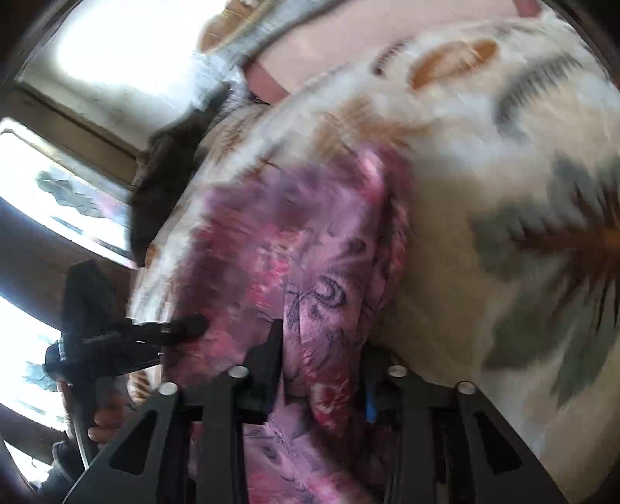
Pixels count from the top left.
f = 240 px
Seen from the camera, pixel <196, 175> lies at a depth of 53.4 centimetres.
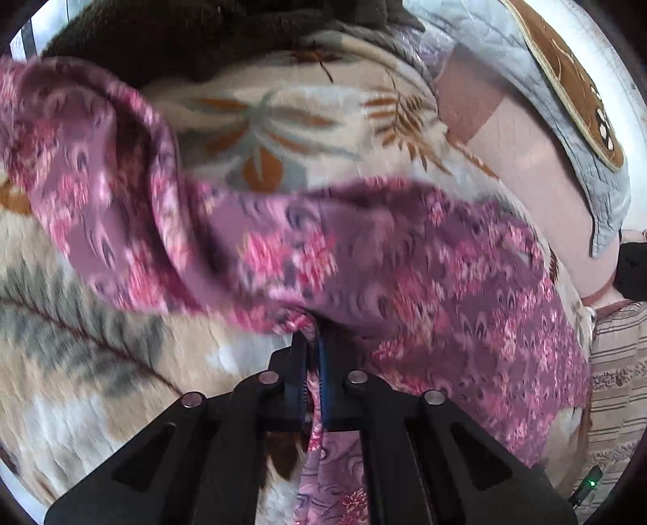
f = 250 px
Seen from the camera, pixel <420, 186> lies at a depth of 17.7 centimetres.
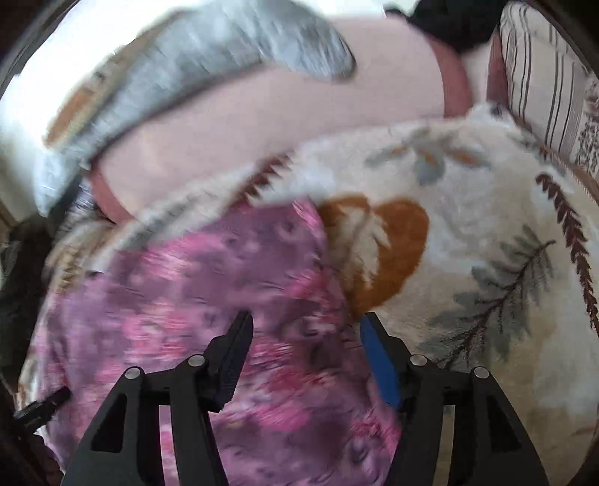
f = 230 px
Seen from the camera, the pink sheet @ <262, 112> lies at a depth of 27.6 centimetres.
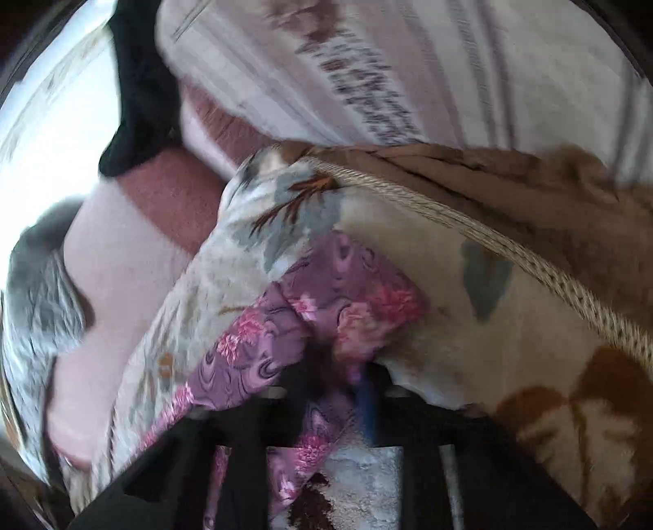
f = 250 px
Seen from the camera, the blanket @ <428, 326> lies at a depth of 10.6 centimetres.
